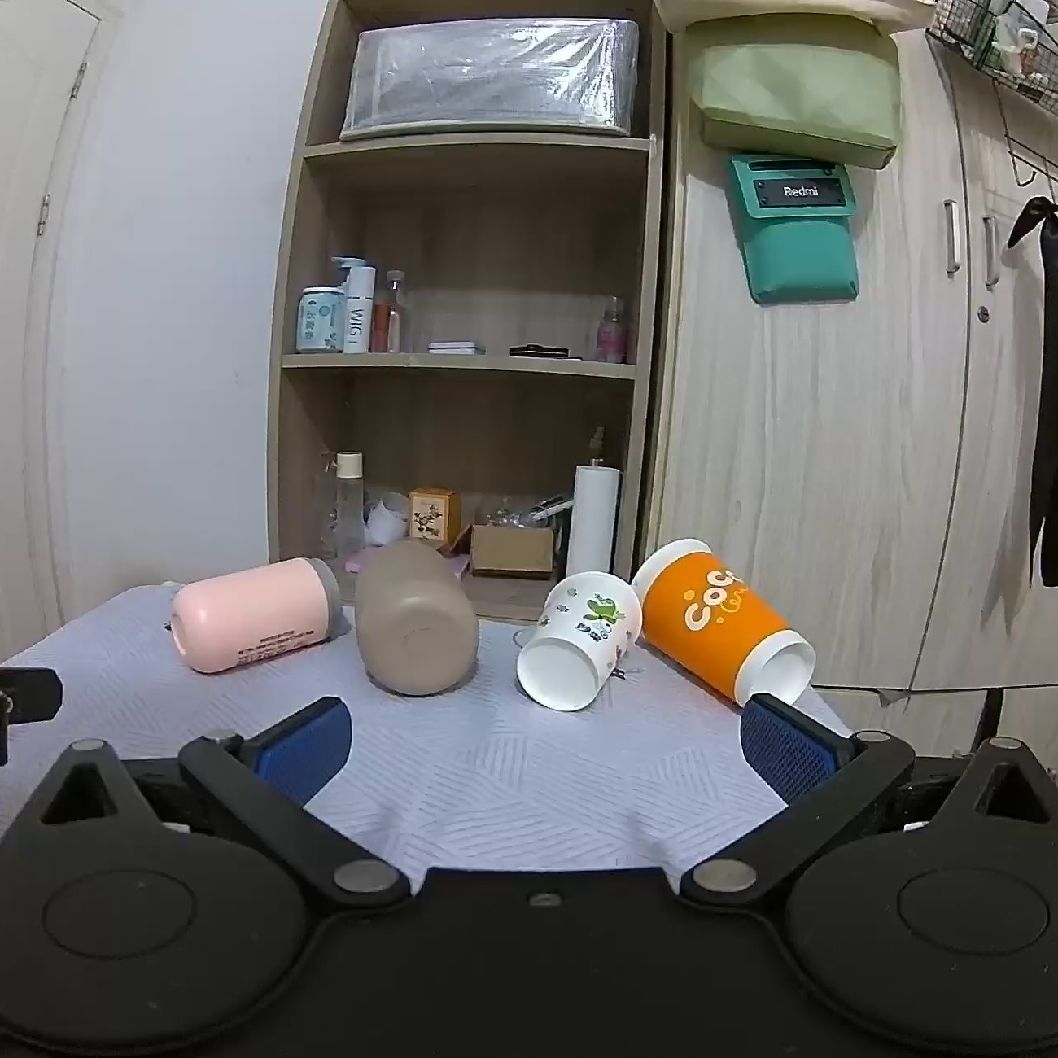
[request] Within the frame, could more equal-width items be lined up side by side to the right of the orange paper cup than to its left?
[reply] No.
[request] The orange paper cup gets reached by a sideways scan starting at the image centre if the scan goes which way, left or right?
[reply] Right.
